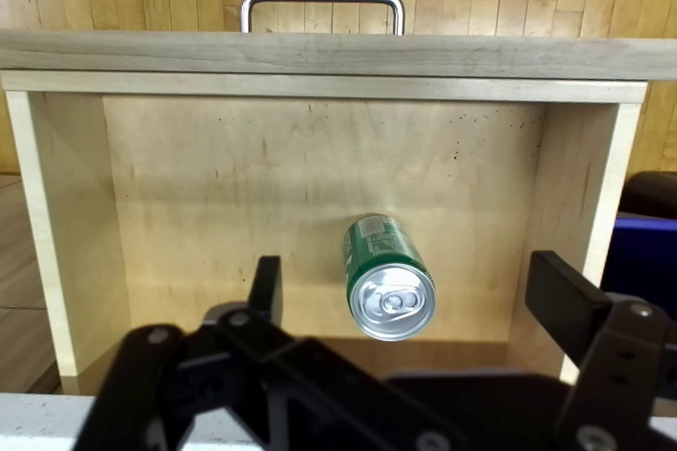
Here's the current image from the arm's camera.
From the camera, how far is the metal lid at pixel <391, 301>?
11.3 in
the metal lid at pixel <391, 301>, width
2.1 in
